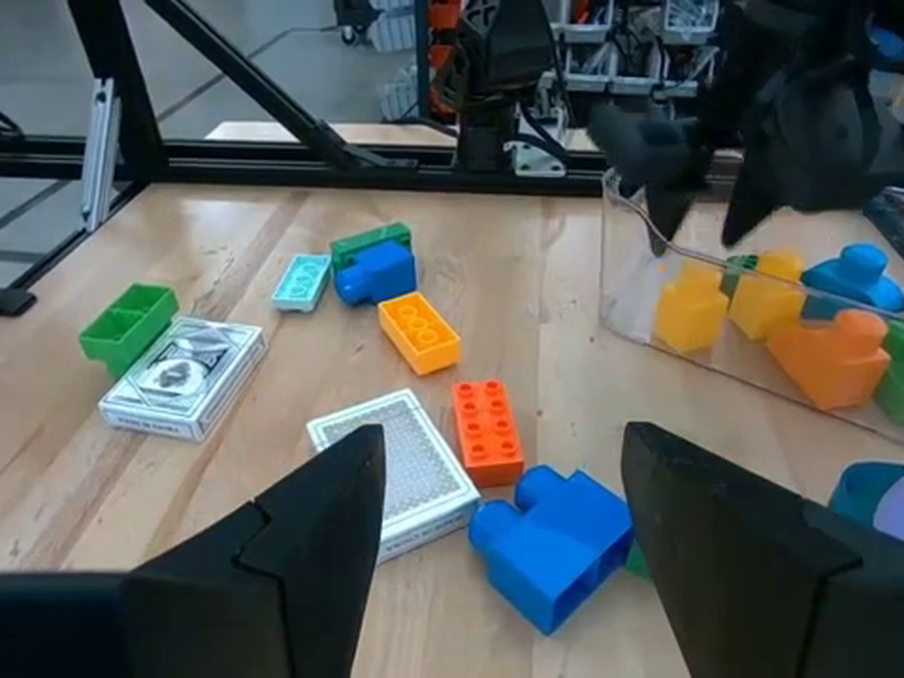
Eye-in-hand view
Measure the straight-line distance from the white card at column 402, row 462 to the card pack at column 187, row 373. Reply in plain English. Estimated: 15.8 centimetres.
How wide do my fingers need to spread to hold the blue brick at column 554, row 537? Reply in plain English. I'd say 6.9 centimetres.
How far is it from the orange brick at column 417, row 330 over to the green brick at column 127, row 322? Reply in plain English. Somewhere around 19.5 centimetres.
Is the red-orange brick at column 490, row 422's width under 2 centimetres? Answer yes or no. No.
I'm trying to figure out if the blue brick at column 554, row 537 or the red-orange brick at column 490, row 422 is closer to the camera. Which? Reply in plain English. It's the blue brick.
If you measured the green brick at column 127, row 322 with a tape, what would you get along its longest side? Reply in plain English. close to 7.1 centimetres
